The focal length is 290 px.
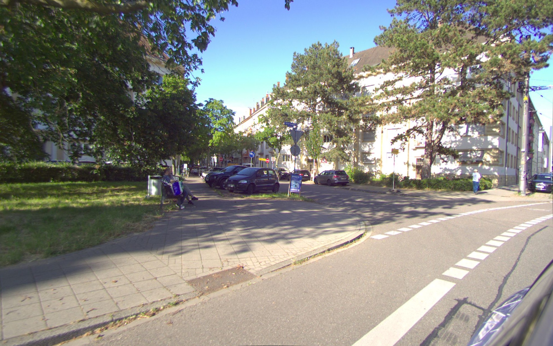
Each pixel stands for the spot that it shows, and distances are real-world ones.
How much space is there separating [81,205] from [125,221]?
343cm

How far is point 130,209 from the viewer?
7601mm

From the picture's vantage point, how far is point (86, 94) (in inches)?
387

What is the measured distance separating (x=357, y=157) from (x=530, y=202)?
27.1 meters

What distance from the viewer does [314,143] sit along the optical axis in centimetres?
3157

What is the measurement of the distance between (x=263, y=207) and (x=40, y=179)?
15.5 m

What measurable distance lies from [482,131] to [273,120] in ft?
78.5

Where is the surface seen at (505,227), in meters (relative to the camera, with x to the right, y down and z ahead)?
(6.32, 1.53, 7.78)

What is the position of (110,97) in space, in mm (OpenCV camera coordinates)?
(-5810, -2501, 10218)

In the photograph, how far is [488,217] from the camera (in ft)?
31.9

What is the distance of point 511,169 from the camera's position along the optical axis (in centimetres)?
3574

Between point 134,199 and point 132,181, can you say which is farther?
point 132,181

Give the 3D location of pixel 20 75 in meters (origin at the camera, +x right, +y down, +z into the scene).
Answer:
(-4.90, -1.75, 5.56)

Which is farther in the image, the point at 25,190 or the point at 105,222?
the point at 25,190

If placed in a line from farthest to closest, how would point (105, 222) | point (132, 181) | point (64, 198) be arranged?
point (132, 181), point (64, 198), point (105, 222)

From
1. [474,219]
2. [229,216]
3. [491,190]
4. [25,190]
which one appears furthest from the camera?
[491,190]

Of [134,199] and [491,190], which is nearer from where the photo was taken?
[134,199]

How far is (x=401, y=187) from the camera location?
23831 mm

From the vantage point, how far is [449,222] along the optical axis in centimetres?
850

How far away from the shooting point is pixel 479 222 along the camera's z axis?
28.5ft

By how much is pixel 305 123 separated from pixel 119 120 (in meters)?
34.9

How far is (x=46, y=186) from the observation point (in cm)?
1509

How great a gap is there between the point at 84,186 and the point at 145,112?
24.9 ft
